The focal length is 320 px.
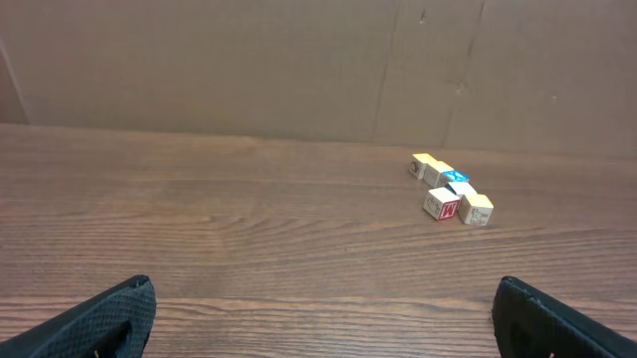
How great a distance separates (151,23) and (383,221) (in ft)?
1.575

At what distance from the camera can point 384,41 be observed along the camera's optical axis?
0.549m

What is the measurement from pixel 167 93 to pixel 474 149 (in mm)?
603

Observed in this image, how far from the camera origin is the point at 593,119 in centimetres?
65.0

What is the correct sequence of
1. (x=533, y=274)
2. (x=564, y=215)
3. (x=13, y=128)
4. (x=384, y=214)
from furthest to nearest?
(x=13, y=128)
(x=564, y=215)
(x=384, y=214)
(x=533, y=274)

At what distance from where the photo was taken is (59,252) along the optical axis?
0.321 m

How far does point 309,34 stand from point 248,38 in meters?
0.101

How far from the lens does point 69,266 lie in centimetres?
30.7

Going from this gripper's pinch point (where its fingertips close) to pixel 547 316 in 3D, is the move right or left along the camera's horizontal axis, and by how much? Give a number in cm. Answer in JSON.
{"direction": "right", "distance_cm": 5.0}

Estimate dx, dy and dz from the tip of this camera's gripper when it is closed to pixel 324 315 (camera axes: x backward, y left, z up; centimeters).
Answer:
(-19.0, -0.5, -8.6)

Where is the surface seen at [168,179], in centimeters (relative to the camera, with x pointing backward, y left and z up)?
(-45.7, 21.5, 0.0)

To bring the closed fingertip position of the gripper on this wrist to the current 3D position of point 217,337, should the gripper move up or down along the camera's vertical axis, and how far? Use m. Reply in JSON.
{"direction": "down", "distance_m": 0.093}

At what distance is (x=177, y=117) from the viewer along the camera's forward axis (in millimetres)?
602

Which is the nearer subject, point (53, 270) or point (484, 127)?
point (53, 270)

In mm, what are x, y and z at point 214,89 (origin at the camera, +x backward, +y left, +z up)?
(-577, 190, 163)

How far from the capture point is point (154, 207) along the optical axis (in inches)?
15.62

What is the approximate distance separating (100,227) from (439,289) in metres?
0.372

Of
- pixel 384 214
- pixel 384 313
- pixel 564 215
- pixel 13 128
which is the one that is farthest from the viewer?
pixel 13 128

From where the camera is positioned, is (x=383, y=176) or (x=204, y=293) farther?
(x=383, y=176)

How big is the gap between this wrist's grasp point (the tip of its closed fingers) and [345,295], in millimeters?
226

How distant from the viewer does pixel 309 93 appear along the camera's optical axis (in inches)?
23.13

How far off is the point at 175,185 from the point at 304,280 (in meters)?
0.242

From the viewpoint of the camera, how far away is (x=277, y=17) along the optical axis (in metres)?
0.522

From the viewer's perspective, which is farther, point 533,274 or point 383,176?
point 383,176

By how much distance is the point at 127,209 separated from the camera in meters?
0.390

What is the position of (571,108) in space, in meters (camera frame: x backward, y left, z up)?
(-0.634, -0.499, 0.141)

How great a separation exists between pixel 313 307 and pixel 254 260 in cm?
8.3
